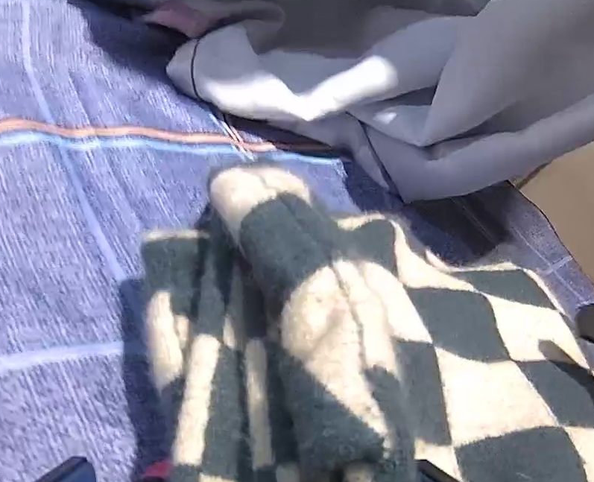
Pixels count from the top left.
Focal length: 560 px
Q1. What's the difference between how far the spot at column 521, row 234 is and how far the spot at column 517, row 139 is from the camera? I need it in meters. Reply in plain English.
A1. The difference in camera distance, the spot at column 521, row 234 minus the spot at column 517, row 139, is 0.274 m.

Q2. Depth order question: does the spot at column 64, row 244 come after the spot at column 583, row 68 going away from the camera?
A2. No

Q3. I'd like to know which is nearer the camera: the spot at column 496, row 229 or the spot at column 112, row 122. Reply in plain English.
A3. Checking the spot at column 496, row 229 against the spot at column 112, row 122, the one with less depth is the spot at column 112, row 122.

Q4. Let me check the distance from the spot at column 64, row 244 to the spot at column 406, row 137. I need it in meters. Reply in plain English.
A4. Measured point to point, the spot at column 64, row 244 and the spot at column 406, row 137 are 0.303 m apart.

